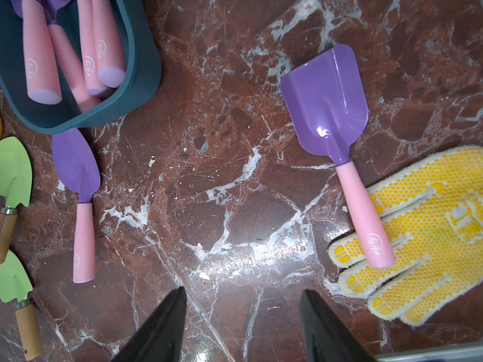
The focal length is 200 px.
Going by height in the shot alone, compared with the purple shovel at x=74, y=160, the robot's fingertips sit lower.
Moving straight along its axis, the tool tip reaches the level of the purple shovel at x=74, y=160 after 20.3 cm.
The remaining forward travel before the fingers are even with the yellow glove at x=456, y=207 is 10.3 cm.
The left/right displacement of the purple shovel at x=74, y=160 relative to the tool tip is 23.7 cm to the left.
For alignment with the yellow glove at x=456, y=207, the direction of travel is right.
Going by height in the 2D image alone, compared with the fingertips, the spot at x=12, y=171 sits higher.
